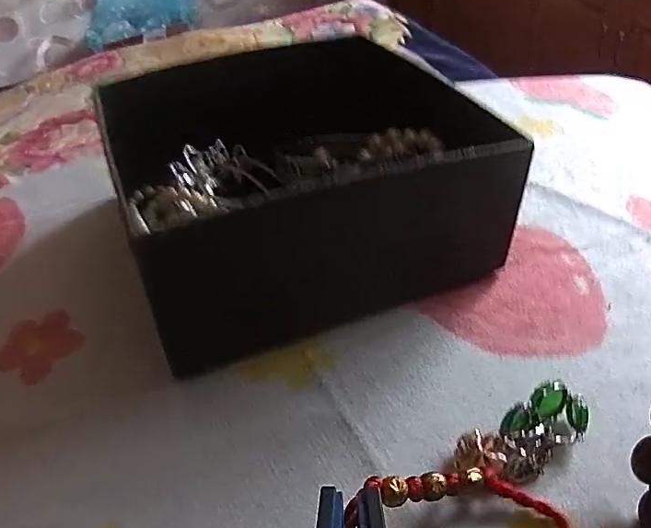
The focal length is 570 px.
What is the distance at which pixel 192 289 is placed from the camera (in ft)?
0.495

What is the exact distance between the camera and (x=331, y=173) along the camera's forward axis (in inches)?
8.84

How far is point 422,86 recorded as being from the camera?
0.223m

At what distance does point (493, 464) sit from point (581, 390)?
0.153 ft

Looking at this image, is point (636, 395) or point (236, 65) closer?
point (636, 395)

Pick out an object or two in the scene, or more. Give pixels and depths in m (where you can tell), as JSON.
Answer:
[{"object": "black jewelry box", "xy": [333, 252], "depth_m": 0.165}, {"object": "bed", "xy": [74, 456], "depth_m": 0.149}, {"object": "red cord bracelet", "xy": [497, 501]}]

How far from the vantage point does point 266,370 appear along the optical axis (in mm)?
174

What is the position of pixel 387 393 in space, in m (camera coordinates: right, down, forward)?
(0.019, 0.039, 0.166)

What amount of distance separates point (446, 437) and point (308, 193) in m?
0.078

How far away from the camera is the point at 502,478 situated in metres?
0.139

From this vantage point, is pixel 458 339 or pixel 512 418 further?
pixel 458 339

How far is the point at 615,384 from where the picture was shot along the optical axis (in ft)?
0.547

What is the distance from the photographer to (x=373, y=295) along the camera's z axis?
0.603ft

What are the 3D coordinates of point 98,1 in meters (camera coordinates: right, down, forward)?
(-0.787, -0.949, 1.725)

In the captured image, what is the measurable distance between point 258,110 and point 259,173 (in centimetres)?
3.0

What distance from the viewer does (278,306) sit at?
0.169 meters

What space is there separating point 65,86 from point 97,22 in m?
0.783

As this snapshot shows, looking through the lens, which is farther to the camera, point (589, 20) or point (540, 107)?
point (589, 20)
